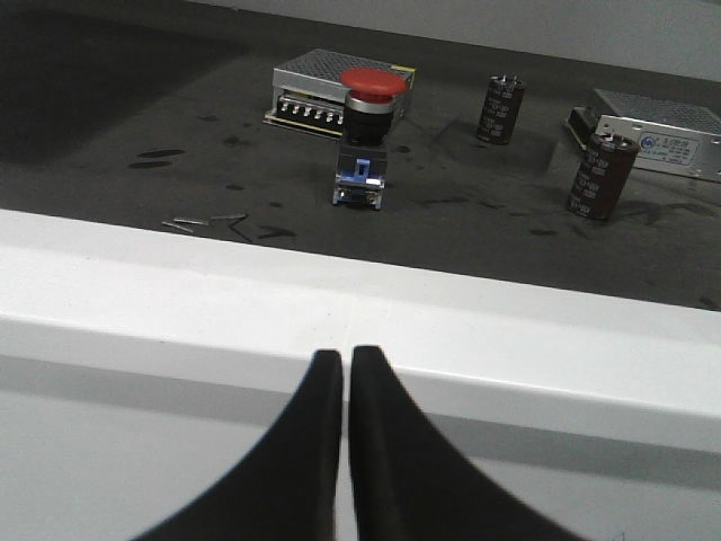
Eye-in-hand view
Question: Is the dark stain at [171, 151] less than 48 centimetres from the gripper's fingertips? Return JSON.
Answer: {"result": true}

